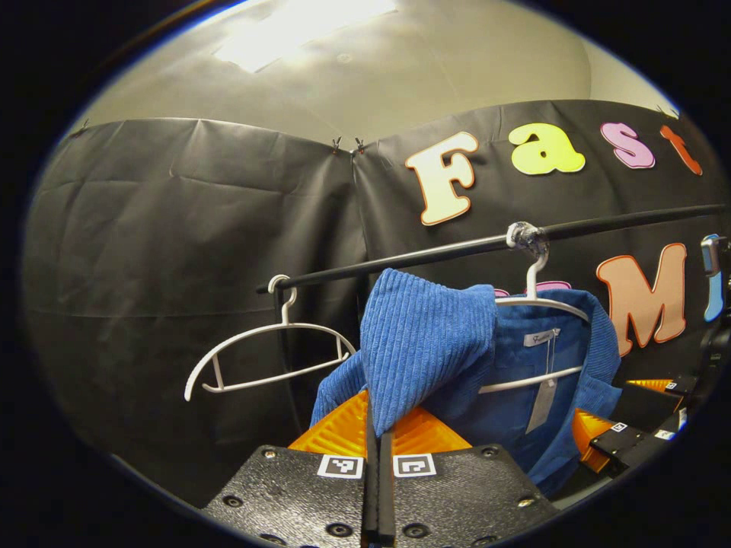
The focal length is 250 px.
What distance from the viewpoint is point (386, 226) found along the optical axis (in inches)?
28.57

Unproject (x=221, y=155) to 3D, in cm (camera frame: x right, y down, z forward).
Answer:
(-35.8, -32.8, 45.2)

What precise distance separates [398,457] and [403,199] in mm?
711

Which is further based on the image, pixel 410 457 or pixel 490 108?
pixel 490 108

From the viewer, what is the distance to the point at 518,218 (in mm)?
454

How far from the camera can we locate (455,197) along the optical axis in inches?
21.91

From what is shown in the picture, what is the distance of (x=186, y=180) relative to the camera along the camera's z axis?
1.262 ft

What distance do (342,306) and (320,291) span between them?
9.3 centimetres

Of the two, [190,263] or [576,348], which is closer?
[576,348]

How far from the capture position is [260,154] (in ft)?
1.776

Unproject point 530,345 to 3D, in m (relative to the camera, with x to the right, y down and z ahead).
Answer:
(0.154, 0.076, 0.181)

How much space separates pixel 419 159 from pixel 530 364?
0.669 m

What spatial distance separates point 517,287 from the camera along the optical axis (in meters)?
0.468

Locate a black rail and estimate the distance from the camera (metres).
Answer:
[426,257], 0.228 metres

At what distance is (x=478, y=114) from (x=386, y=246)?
22.24 inches

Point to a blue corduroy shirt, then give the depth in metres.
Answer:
[540, 358], 0.177 metres

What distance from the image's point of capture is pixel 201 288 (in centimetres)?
38.8

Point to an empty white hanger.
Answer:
[266, 358]

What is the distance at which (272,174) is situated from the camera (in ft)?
1.852

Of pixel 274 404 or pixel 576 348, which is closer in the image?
pixel 576 348
